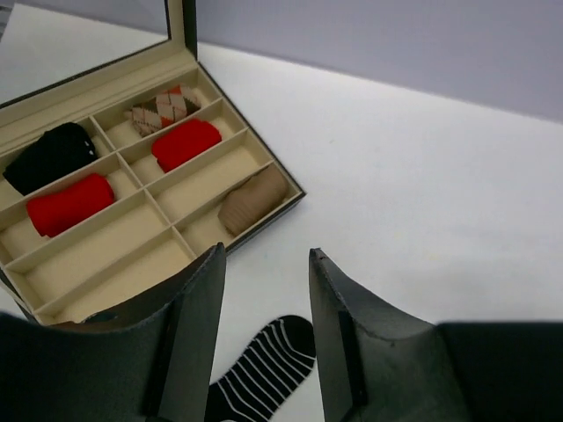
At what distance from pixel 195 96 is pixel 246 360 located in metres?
0.370

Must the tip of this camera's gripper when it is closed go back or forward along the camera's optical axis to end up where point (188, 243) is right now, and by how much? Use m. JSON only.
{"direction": "forward", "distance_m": 0.296}

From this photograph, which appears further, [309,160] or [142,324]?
[309,160]

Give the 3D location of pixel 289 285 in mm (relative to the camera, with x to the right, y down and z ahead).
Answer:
(13, 98, 470)

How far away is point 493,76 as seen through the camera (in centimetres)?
61.7

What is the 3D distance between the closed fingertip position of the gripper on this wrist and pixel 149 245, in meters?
0.304

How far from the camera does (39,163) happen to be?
1.284 ft

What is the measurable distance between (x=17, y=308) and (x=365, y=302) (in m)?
0.443

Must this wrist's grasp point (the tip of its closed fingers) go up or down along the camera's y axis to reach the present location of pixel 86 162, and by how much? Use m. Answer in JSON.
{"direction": "up", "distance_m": 0.079}

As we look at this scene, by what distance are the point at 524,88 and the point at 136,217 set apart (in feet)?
2.363

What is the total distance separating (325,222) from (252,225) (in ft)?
0.416

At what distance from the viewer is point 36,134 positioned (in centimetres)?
39.7

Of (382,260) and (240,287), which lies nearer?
(240,287)

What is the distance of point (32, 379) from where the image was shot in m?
0.040

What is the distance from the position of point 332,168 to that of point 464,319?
30.9cm

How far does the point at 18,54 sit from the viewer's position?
0.471 metres

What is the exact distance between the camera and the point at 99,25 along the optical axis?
517 mm

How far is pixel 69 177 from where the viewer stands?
392 millimetres

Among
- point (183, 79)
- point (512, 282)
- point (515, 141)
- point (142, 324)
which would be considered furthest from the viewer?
point (515, 141)

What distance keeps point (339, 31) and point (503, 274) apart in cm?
48.1

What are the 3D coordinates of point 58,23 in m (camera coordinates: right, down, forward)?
(-0.326, -0.280, 0.501)

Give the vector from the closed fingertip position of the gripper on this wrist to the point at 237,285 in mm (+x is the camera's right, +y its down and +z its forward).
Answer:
(-51, 77, 303)

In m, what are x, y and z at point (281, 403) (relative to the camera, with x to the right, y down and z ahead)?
(0.001, 0.234, 0.420)

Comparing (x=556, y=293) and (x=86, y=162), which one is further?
(x=556, y=293)

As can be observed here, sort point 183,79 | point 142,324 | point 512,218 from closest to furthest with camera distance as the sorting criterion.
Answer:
point 142,324 → point 183,79 → point 512,218

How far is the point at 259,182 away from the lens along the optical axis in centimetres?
44.7

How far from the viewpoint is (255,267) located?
46.5 centimetres
